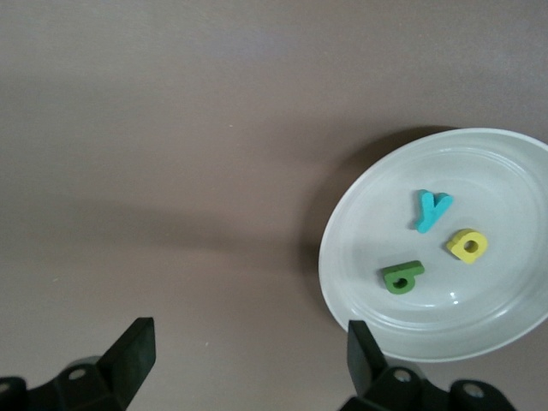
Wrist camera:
how far till the fingertips are even with the beige plate near (497, 171)
In inches, please. About 3.2 in
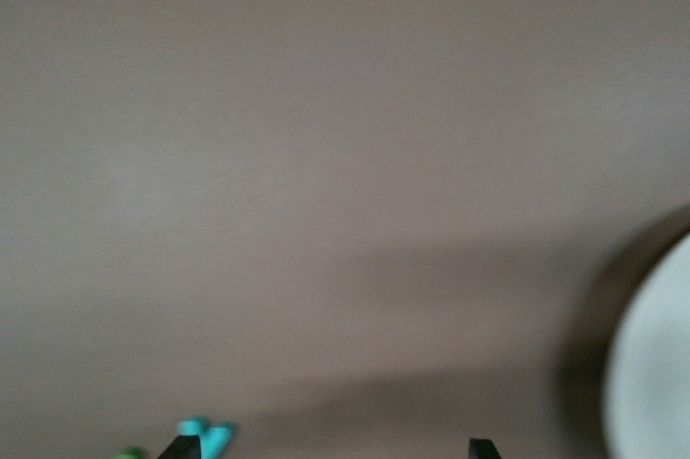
how far till the fingertips are even with the beige plate near (684, 387)
In inches, please. About 2.4 in
